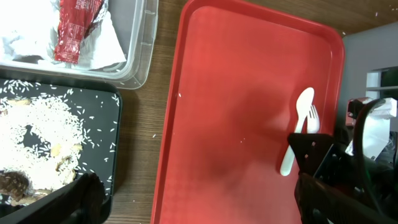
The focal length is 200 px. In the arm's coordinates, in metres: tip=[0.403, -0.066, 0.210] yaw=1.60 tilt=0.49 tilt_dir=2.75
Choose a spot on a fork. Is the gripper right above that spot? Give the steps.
Fork: pixel (314, 115)
Spot straight below the gripper: (168, 134)
Offset right in the picture ≈ 0.253 m
Offset up in the picture ≈ 0.029 m
Picture right, in the arm's axes = (cos(yaw), sin(yaw)) = (cos(1.60), sin(1.60)) = (-0.029, 1.000)
Picture up, in the arm's axes = (-sin(yaw), cos(yaw)) = (-1.000, -0.029)
Move = offset right · picture right + offset up · picture up = 0.253 · (-0.029, 1.000) + 0.029 · (-1.000, -0.029) = (-0.036, 0.252) m
Target = tip + move = (0.403, -0.066) + (-0.036, 0.252) = (0.367, 0.186) m
Distance to move = √((-0.036)² + 0.252²) = 0.255 m
Lined up (within 0.02 m)? 0.255 ≥ 0.02, so no
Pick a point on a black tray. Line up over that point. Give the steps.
Black tray: pixel (105, 124)
Spot straight below the gripper: (168, 134)
Offset right in the picture ≈ -0.089 m
Offset up in the picture ≈ 0.014 m
Picture right, in the arm's axes = (cos(yaw), sin(yaw)) = (cos(1.60), sin(1.60)) = (-0.029, 1.000)
Picture up, in the arm's axes = (-sin(yaw), cos(yaw)) = (-1.000, -0.029)
Move = offset right · picture right + offset up · picture up = -0.089 · (-0.029, 1.000) + 0.014 · (-1.000, -0.029) = (-0.011, -0.089) m
Target = tip + move = (0.403, -0.066) + (-0.011, -0.089) = (0.392, -0.155) m
Distance to move = √((-0.011)² + (-0.089)²) = 0.090 m
Lined up to begin with (within 0.02 m)? 0.090 ≥ 0.02, so no
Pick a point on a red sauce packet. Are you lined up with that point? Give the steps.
Red sauce packet: pixel (74, 31)
Spot straight below the gripper: (168, 134)
Offset right in the picture ≈ -0.119 m
Offset up in the picture ≈ 0.134 m
Picture right, in the arm's axes = (cos(yaw), sin(yaw)) = (cos(1.60), sin(1.60)) = (-0.029, 1.000)
Picture up, in the arm's axes = (-sin(yaw), cos(yaw)) = (-1.000, -0.029)
Move = offset right · picture right + offset up · picture up = -0.119 · (-0.029, 1.000) + 0.134 · (-1.000, -0.029) = (-0.131, -0.123) m
Target = tip + move = (0.403, -0.066) + (-0.131, -0.123) = (0.272, -0.189) m
Distance to move = √((-0.131)² + (-0.123)²) = 0.180 m
Lined up (within 0.02 m)? 0.180 ≥ 0.02, so no
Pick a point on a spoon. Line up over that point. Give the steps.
Spoon: pixel (304, 104)
Spot straight below the gripper: (168, 134)
Offset right in the picture ≈ 0.236 m
Offset up in the picture ≈ 0.048 m
Picture right, in the arm's axes = (cos(yaw), sin(yaw)) = (cos(1.60), sin(1.60)) = (-0.029, 1.000)
Picture up, in the arm's axes = (-sin(yaw), cos(yaw)) = (-1.000, -0.029)
Move = offset right · picture right + offset up · picture up = 0.236 · (-0.029, 1.000) + 0.048 · (-1.000, -0.029) = (-0.055, 0.235) m
Target = tip + move = (0.403, -0.066) + (-0.055, 0.235) = (0.348, 0.169) m
Distance to move = √((-0.055)² + 0.235²) = 0.241 m
Lined up to begin with (within 0.02 m)? 0.241 ≥ 0.02, so no
